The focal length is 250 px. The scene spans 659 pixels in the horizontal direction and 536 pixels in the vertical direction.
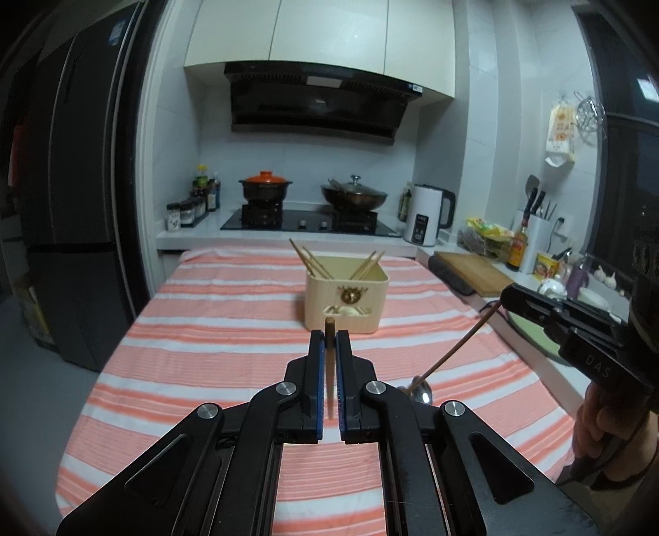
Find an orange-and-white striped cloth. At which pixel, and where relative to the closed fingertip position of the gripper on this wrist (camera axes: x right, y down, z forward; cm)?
(213, 322), offset (-22.2, 6.4, 33.0)

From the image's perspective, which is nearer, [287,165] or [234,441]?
[234,441]

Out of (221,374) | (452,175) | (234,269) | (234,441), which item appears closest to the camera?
(234,441)

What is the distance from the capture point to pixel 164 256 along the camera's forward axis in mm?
784

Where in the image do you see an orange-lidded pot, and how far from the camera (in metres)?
(265, 188), 0.946 metres

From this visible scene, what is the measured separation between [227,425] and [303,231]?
2.865ft

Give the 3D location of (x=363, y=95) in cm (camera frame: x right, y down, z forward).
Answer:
(16.9, -81.0, 95.8)

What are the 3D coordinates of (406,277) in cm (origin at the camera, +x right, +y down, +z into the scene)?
(24.5, 1.5, 75.5)

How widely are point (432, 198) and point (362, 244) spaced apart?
12.24 inches

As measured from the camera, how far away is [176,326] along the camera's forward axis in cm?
42.6

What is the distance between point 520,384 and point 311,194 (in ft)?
4.03

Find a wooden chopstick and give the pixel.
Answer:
(329, 326)

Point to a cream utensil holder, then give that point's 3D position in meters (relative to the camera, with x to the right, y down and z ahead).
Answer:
[346, 297], at (0.035, 0.045, 0.450)

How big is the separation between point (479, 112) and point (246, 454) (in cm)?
125.3

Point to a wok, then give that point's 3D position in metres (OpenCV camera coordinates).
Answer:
(354, 198), at (0.111, -0.290, 0.969)

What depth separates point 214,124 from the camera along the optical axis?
1.05m

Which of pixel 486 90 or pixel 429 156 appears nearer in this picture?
pixel 486 90

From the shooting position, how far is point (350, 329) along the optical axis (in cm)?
47.7

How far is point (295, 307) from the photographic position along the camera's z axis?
0.55 metres

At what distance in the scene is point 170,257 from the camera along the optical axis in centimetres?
78.7

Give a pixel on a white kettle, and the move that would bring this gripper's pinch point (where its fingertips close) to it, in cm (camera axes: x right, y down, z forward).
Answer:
[426, 217], offset (36.7, -23.7, 73.6)

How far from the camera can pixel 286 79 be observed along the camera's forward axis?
822 millimetres

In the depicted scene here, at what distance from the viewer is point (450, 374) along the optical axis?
0.39 metres
